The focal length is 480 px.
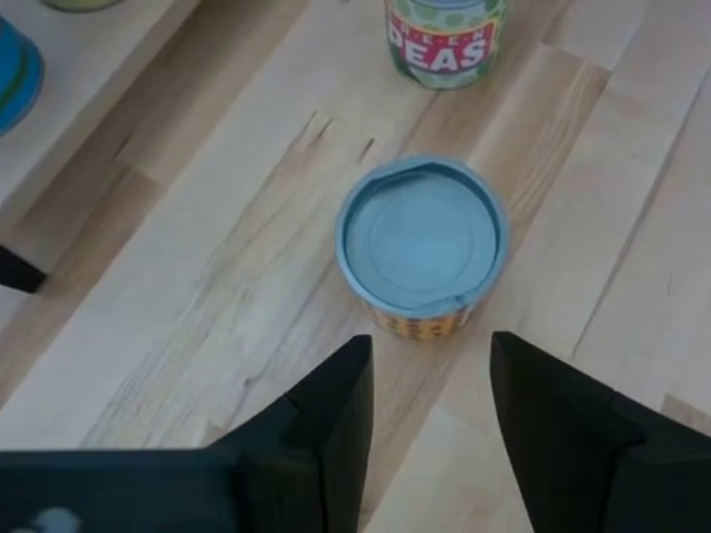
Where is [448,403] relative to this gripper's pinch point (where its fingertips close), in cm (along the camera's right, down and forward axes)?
(2.5, 4.2, 10.7)

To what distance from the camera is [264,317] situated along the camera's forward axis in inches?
9.35

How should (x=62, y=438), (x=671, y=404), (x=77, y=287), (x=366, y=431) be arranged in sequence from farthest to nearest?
(x=77, y=287) > (x=62, y=438) > (x=671, y=404) > (x=366, y=431)

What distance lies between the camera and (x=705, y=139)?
0.780 ft

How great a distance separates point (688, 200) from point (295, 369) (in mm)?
212

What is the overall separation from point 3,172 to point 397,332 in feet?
0.624

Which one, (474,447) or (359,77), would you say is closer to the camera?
(474,447)

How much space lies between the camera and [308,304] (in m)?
0.237

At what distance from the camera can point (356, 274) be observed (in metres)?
0.181

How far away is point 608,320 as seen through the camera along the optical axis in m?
0.217

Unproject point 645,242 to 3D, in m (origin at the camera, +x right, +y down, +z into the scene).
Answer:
(0.142, -0.012, 0.226)

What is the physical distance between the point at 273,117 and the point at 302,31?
0.060m

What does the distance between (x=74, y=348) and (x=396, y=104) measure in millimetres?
208

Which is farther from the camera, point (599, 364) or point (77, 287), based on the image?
point (77, 287)

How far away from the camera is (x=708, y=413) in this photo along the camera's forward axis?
200 mm

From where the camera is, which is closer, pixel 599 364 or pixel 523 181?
pixel 599 364

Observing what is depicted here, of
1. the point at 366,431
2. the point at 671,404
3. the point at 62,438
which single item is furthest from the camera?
the point at 62,438

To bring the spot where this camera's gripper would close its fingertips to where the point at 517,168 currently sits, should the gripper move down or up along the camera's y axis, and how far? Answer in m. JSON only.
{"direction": "up", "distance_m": 0.071}

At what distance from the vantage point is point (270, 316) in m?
0.237

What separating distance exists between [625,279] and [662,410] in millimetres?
62

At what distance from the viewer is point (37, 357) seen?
0.245 metres

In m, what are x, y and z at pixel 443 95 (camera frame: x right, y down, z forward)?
(0.049, -0.095, 0.263)

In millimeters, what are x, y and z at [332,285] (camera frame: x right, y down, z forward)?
(-11, 9, 238)

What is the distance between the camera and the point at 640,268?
0.729 feet

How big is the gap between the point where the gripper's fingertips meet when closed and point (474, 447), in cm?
12.2

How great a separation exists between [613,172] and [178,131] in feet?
0.775

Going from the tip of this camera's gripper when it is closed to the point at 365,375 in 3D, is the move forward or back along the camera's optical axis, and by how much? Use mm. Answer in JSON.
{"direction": "back", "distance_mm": 22}
